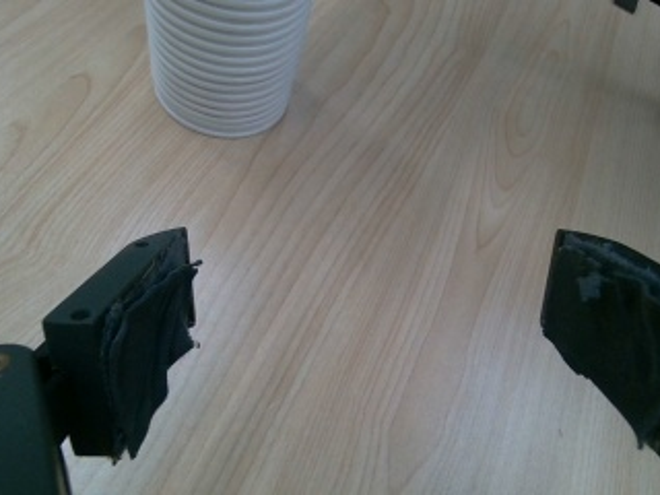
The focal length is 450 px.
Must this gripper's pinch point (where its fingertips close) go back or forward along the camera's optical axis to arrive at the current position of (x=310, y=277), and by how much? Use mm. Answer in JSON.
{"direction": "forward", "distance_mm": 95}

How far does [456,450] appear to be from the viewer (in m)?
0.187

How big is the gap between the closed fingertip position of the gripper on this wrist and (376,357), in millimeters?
98

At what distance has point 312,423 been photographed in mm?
178

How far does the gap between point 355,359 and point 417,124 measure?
0.148 meters

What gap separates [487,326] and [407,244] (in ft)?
0.182

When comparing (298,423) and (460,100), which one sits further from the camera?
(460,100)

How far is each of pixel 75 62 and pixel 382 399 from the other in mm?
226

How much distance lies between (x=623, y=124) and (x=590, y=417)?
0.709ft

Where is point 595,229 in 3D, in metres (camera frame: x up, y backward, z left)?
(0.010, -0.264, -0.156)

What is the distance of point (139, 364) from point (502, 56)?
0.332 m

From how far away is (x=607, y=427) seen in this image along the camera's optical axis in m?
0.209

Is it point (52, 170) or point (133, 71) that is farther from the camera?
point (133, 71)

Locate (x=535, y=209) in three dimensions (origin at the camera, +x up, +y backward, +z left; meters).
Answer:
(0.022, -0.260, -0.119)

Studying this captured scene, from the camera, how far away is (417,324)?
0.685 ft

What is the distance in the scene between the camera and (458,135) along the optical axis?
272 millimetres

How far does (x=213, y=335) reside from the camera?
18.4cm

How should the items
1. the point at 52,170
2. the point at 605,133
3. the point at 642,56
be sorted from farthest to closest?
the point at 642,56
the point at 605,133
the point at 52,170

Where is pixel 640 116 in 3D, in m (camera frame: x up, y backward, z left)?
(0.095, -0.327, -0.226)

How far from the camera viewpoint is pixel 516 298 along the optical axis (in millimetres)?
229

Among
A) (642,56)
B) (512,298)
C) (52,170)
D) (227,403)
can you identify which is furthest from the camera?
(642,56)

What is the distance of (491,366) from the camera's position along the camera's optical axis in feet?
0.685

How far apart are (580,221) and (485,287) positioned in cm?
8.6

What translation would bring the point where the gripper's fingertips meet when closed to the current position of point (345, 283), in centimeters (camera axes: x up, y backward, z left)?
(-1.5, -9.8, 0.1)

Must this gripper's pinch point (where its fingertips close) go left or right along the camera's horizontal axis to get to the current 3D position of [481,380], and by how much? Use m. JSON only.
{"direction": "right", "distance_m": 0.061}

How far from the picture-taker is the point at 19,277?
0.577 feet

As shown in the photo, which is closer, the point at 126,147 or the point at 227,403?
the point at 227,403
